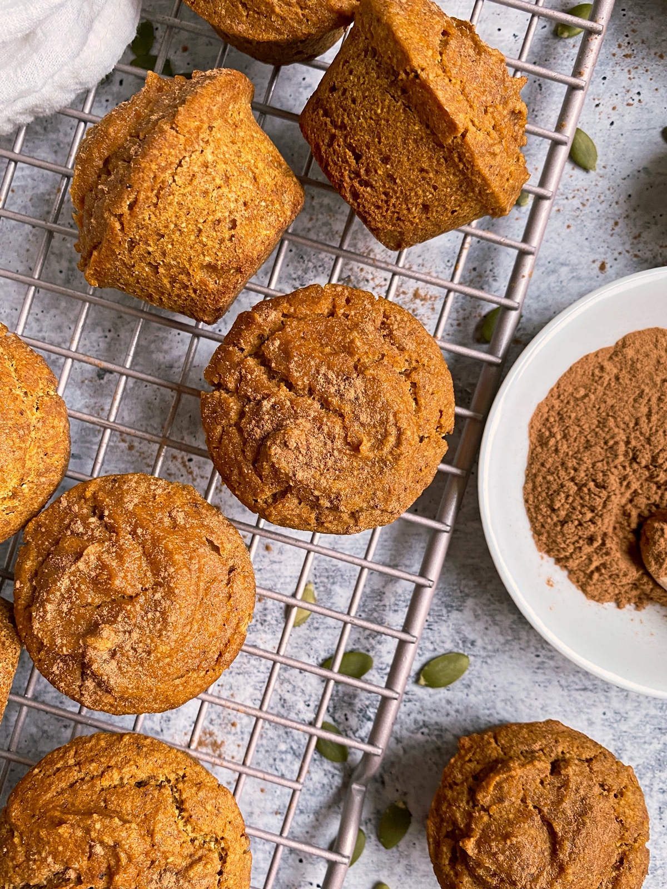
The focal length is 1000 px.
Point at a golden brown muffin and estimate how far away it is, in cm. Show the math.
Location: (328, 409)
Endpoints: (202, 409), (453, 411)
Size in pixels = √((453 - 202)² + (411 - 409)²) = 251 px
True size ≈ 7.2 cm
Distance = focal length · true size / size in pixels = 1000 · 7.2 / 251 = 28.7 cm
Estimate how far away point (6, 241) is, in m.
0.353
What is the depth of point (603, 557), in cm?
33.0
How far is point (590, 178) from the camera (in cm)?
34.8
